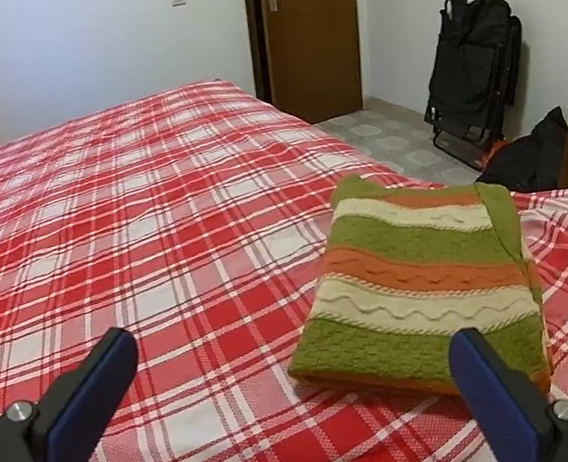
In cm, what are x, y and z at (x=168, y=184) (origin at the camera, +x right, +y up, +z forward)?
(-20.2, 8.1, 62.9)

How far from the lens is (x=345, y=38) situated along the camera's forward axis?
99.16 inches

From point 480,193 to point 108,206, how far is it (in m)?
0.560

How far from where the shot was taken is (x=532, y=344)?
223 millimetres

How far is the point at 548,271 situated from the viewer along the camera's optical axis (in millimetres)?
317

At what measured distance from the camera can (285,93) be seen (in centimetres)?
248.1

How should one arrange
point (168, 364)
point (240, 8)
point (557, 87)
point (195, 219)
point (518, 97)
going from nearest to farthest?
1. point (168, 364)
2. point (195, 219)
3. point (557, 87)
4. point (518, 97)
5. point (240, 8)

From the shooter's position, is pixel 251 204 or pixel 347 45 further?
pixel 347 45

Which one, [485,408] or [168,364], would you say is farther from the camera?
[168,364]

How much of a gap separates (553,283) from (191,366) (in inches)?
14.13

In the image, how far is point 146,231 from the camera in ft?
1.672

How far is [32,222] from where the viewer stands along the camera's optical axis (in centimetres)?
56.2

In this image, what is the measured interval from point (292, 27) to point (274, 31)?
14.7cm

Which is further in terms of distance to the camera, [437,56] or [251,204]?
[437,56]

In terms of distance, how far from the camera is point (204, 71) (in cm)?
228.6

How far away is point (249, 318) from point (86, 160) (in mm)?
688

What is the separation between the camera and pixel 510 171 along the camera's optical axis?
1384 mm

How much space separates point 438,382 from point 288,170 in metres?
0.439

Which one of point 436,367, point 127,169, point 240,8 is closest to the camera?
point 436,367

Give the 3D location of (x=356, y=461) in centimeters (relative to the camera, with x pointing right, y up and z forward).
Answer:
(5.1, -16.5, 22.8)

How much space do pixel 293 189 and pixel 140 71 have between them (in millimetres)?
2017

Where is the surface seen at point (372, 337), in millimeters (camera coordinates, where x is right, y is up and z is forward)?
(68, -83, 277)

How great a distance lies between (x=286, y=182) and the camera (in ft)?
1.881
